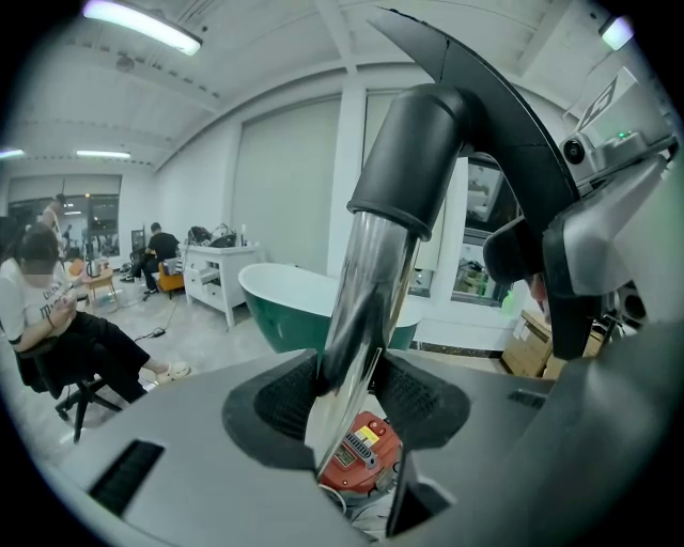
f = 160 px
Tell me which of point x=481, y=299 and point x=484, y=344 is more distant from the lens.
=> point x=481, y=299
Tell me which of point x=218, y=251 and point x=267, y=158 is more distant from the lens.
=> point x=267, y=158
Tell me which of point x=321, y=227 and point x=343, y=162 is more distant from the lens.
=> point x=321, y=227
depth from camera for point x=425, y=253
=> 1.34 meters
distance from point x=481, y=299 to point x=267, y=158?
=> 2.82 meters
